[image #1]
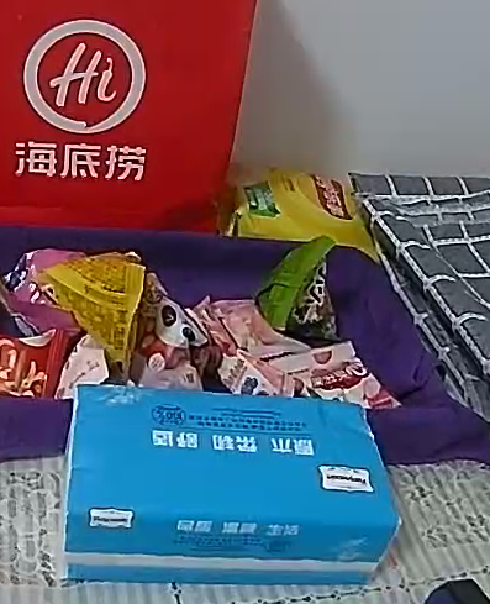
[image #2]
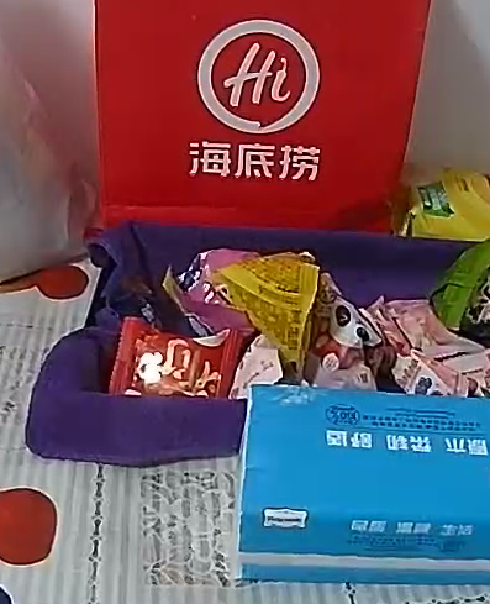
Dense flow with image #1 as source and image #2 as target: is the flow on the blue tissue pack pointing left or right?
right
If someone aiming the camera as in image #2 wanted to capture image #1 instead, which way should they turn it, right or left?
right
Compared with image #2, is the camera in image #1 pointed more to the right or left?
right
